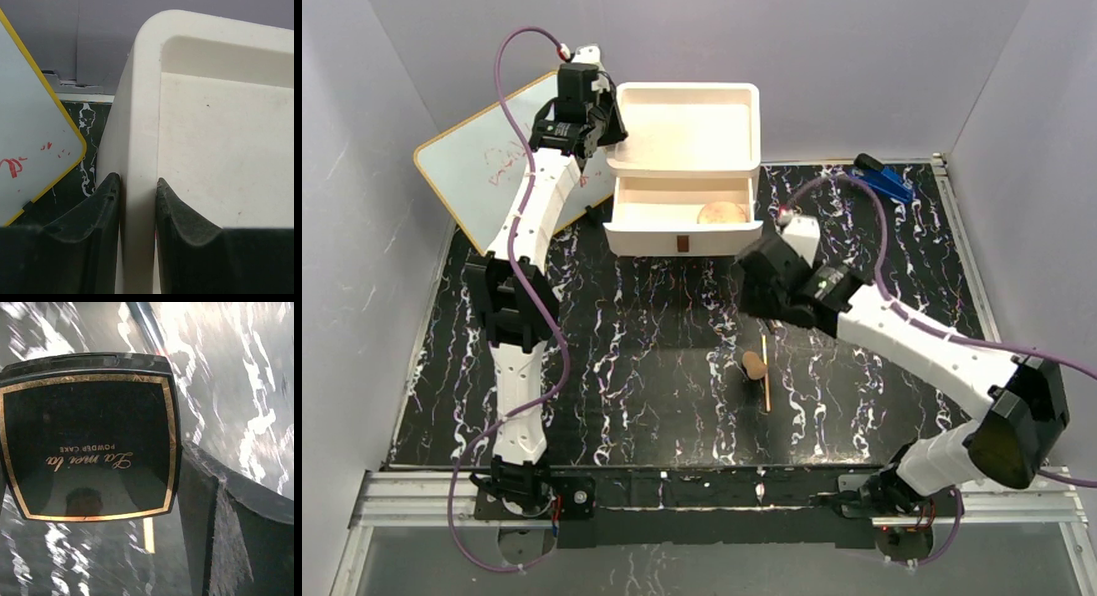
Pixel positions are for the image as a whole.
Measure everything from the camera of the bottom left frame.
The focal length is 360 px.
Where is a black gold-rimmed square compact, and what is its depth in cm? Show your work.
Position in the image: (88, 439)
Edges: (82, 354), (94, 521)
Size in pixels = √((94 − 82)² + (521 − 354)²) = 167 px
Physical size ≈ 6.4 cm
Distance from the camera = focal length × physical size ÷ size in pixels = 360 × 6.4 ÷ 167 = 13.8 cm
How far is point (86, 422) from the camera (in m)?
0.126
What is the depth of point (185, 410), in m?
0.297
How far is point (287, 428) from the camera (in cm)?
28.8
